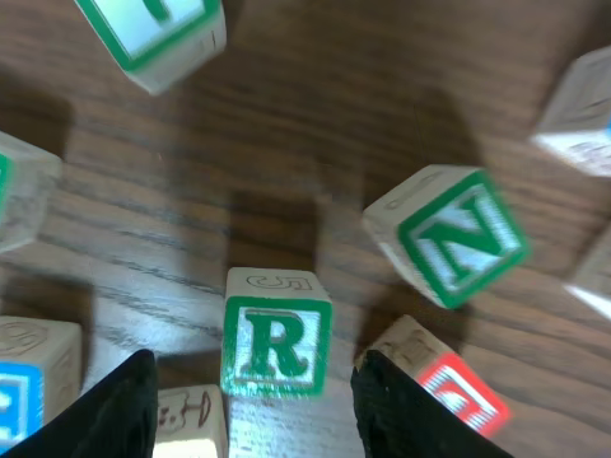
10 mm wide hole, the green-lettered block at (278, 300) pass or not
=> no
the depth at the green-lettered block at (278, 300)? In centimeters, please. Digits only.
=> 11.4
